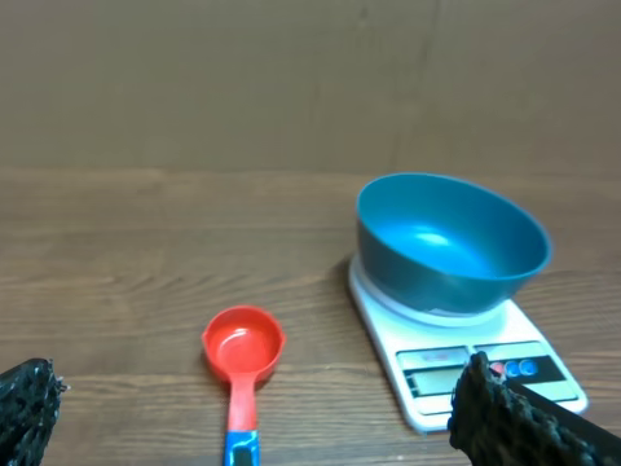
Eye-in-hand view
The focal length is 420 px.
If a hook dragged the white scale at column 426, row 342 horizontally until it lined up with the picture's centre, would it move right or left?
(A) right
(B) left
B
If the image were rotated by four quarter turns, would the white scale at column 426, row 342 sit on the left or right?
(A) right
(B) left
A
